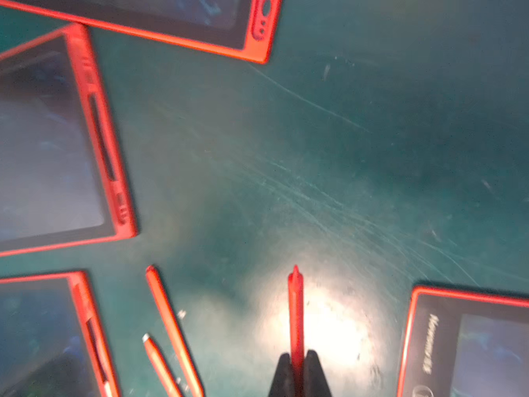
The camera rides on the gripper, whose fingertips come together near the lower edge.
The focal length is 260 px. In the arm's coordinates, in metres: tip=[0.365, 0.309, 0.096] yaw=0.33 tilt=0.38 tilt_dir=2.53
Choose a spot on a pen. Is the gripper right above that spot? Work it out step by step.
Pen: at (295, 311)
Going straight down, the gripper lands at: (323, 281)
Gap right in the image ~ 0.002 m
Gap up in the image ~ 0.026 m (measured parallel to the ground, though from here the point appears below the landing spot)
Image right, in the arm's axes = (cos(yaw), sin(yaw)) = (cos(0.33), sin(0.33)) = (0.946, 0.324)
Image up, in the arm's axes = (-sin(yaw), cos(yaw)) = (-0.324, 0.946)
Move = gap right * image right + gap up * image up = 0.002 * (0.946, 0.324) + 0.026 * (-0.324, 0.946) = (-0.007, 0.025) m
Goal = tip + move = (0.365, 0.309) + (-0.007, 0.025) = (0.358, 0.334) m
Distance to move = sqrt((-0.007)**2 + 0.025**2) = 0.026 m
Lined up (within 0.02 m)? 0.026 >= 0.02, so no
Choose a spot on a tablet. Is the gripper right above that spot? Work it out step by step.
Tablet: at (526, 387)
Going straight down, the gripper lands at: (323, 281)
Gap right in the image ~ 0.124 m
Gap up in the image ~ -0.052 m
Image right, in the arm's axes = (cos(yaw), sin(yaw)) = (cos(0.33), sin(0.33)) = (0.946, 0.324)
Image up, in the arm's axes = (-sin(yaw), cos(yaw)) = (-0.324, 0.946)
Move = gap right * image right + gap up * image up = 0.124 * (0.946, 0.324) + (-0.052) * (-0.324, 0.946) = (0.134, -0.009) m
Goal = tip + move = (0.365, 0.309) + (0.134, -0.009) = (0.499, 0.300) m
Distance to move = sqrt(0.134**2 + (-0.009)**2) = 0.134 m
Lined up (within 0.02 m)? 0.134 >= 0.02, so no
